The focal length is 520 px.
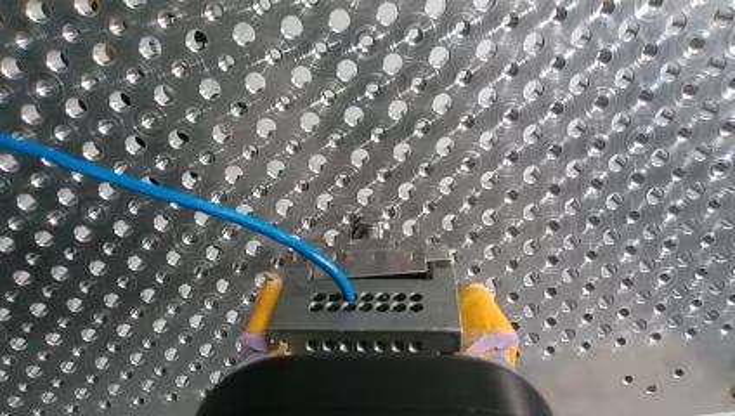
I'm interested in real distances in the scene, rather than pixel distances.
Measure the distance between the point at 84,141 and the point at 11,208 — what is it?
5.4 cm

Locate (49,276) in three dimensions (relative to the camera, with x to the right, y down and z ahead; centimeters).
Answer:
(-16.6, 2.8, 27.1)

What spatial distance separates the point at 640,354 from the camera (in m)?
0.303

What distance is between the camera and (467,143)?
0.246 metres

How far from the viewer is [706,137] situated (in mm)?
249

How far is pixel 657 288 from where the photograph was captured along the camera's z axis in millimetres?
285

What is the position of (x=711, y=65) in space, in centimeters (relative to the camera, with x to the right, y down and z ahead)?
(15.3, -7.0, 23.3)

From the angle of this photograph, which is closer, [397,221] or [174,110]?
[174,110]

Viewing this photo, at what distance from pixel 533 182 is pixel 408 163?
2.47 inches

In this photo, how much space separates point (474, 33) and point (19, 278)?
256mm

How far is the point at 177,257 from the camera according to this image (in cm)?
27.0

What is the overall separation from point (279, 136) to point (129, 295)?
0.401 feet

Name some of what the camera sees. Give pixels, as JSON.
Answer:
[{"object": "grey connector", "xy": [364, 307]}]

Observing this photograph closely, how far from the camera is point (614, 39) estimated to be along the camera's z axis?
0.752 ft

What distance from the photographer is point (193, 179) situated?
0.253 metres

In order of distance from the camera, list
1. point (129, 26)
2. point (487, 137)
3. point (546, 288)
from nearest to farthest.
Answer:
point (129, 26) < point (487, 137) < point (546, 288)

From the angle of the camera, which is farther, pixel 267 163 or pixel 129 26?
pixel 267 163

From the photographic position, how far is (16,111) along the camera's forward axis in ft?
0.759
